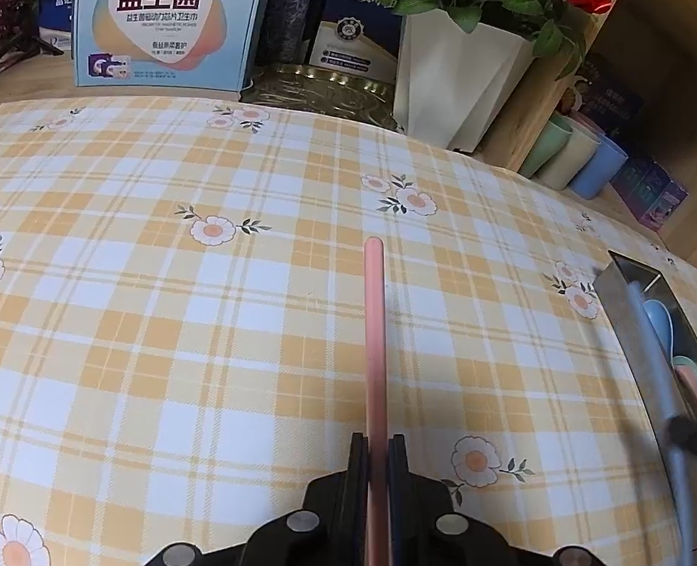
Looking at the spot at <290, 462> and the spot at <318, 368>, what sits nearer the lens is the spot at <290, 462>.
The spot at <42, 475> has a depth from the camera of 5.1 inches.
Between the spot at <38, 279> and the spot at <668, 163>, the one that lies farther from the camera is the spot at <668, 163>.
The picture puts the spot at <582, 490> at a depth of 7.6 inches.
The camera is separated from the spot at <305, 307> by 9.3 inches.
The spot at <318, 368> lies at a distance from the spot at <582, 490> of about 7.1 inches.
